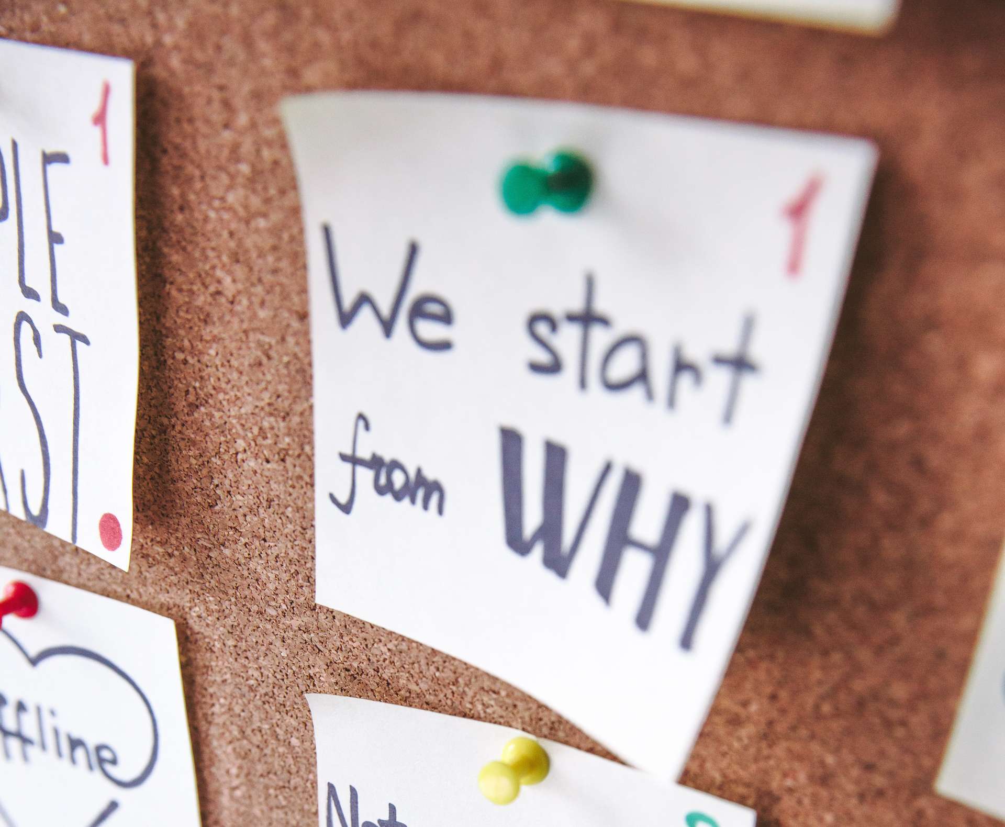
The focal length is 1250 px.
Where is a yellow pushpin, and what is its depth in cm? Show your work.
Position in the image: (514, 770)
Endpoints: (483, 795), (543, 747)
Apparent size = sqrt((543 - 483)**2 + (795 - 747)**2) = 77 px
Physical size ~ 1.3 cm
Distance from the camera = focal length * physical size / apparent size = 1250 * 1.3 / 77 = 21.1 cm
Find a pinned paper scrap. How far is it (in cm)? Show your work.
Position in the image: (565, 384)
Endpoints: (545, 102), (600, 740)
Apparent size = sqrt((600 - 545)**2 + (740 - 102)**2) = 640 px
Physical size ~ 9.0 cm
Distance from the camera = focal length * physical size / apparent size = 1250 * 9.0 / 640 = 17.6 cm
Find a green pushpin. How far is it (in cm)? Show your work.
Position in the image: (548, 184)
Endpoints: (502, 192), (592, 177)
Apparent size = sqrt((592 - 502)**2 + (192 - 177)**2) = 91 px
Physical size ~ 1.2 cm
Distance from the camera = focal length * physical size / apparent size = 1250 * 1.2 / 91 = 16.5 cm
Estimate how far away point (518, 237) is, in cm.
17.5
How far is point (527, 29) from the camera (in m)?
0.171
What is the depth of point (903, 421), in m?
0.166
